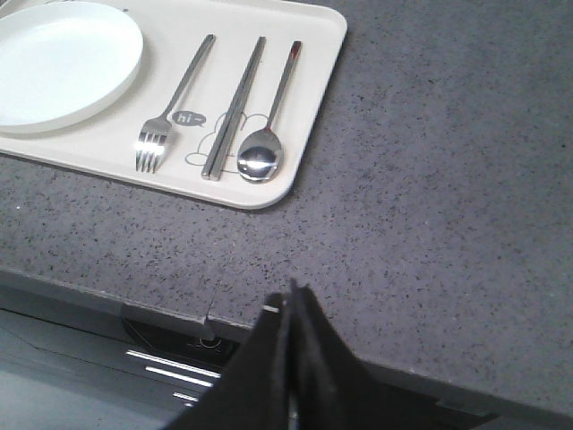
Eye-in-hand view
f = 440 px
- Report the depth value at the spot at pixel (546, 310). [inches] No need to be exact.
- 12in.
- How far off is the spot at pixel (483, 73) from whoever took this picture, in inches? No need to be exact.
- 17in.
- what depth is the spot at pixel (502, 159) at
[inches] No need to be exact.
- 14in.
